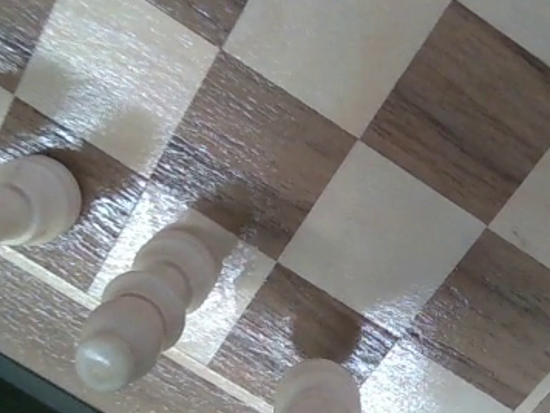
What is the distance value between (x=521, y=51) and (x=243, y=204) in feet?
0.195

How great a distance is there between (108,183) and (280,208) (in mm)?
35

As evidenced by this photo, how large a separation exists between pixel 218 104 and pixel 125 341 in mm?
50

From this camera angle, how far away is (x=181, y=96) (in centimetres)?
11.9

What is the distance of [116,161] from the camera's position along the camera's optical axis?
125 mm

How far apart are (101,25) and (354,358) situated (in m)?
0.084

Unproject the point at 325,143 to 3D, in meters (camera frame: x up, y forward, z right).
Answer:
(0.012, 0.118, 0.010)

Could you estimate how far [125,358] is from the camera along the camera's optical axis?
89mm

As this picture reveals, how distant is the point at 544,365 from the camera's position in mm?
123

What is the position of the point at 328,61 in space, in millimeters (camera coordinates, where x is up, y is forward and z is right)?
(27, 114, 10)

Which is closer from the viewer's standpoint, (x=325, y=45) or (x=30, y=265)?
(x=325, y=45)

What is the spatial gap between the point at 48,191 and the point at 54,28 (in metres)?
0.031

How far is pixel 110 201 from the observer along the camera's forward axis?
0.417 ft

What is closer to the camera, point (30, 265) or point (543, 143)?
point (543, 143)

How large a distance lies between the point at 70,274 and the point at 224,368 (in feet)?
0.129

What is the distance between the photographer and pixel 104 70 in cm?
12.0

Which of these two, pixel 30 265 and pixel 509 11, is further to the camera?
pixel 30 265

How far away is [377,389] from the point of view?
13.0cm

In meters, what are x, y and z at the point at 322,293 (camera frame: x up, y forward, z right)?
(-0.018, 0.126, 0.010)

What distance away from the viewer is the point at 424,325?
4.89 inches

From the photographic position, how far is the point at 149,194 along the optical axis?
0.411ft
